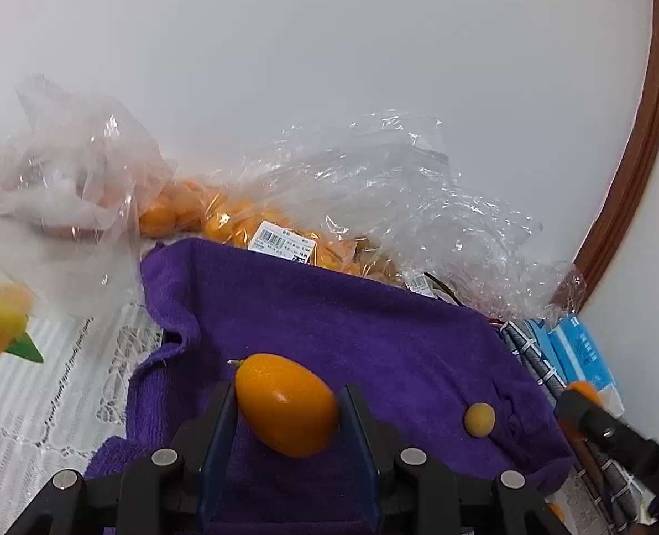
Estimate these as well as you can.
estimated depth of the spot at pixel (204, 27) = 11 in
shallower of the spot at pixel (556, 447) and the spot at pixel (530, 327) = The spot at pixel (556, 447)
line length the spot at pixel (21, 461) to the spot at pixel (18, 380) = 2 in
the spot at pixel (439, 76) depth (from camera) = 15 in
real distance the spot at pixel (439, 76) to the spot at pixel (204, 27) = 11 in
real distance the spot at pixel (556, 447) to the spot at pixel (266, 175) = 16 in
